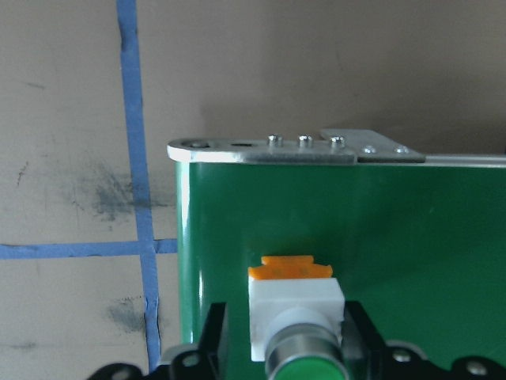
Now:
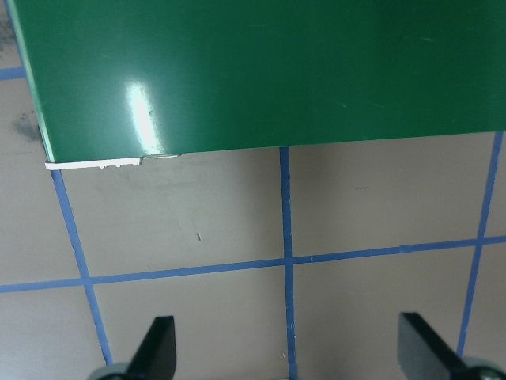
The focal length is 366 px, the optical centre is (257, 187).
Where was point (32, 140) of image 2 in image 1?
[130, 330]
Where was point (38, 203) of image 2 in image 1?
out of view
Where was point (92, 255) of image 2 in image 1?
out of view
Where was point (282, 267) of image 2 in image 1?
out of view
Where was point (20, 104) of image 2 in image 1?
[123, 286]
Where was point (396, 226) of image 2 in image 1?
out of view
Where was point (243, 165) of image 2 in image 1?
hidden
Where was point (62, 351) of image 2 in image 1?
out of view
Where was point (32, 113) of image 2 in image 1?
[139, 298]
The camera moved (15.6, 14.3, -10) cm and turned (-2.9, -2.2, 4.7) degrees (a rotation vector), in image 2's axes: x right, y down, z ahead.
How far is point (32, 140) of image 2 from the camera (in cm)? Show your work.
In image 1: (130, 330)
Lens distortion: small
Corrected for the turn = (130, 330) rotated by (2.9, 2.2, -4.7) degrees = (159, 317)
Parallax in y = 317 - 140 = 177 px
Pixels from centre = 317 - 187 = 130 px
Depth = (focal length × move down - pixels from centre × move ahead) / parallax = (366 × 14.3 - 130 × (-10)) / 177 = (5233.8 - (-1300)) / 177 = 6533.8 / 177 = 36.9 cm
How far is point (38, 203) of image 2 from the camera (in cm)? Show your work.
In image 1: out of view, so can't triangulate
Depth ≈ 39.4 cm
